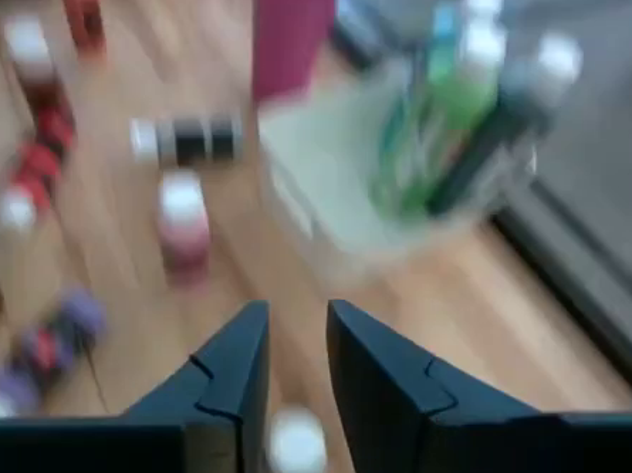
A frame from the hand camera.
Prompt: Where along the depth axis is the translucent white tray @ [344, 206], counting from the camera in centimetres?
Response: 41.4 cm

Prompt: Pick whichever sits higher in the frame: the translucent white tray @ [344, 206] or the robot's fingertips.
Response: the translucent white tray @ [344, 206]

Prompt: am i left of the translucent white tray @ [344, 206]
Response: yes

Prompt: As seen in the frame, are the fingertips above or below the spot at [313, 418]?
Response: above

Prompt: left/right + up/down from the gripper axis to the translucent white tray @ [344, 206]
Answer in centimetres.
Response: right: 6.2 cm / down: 5.9 cm

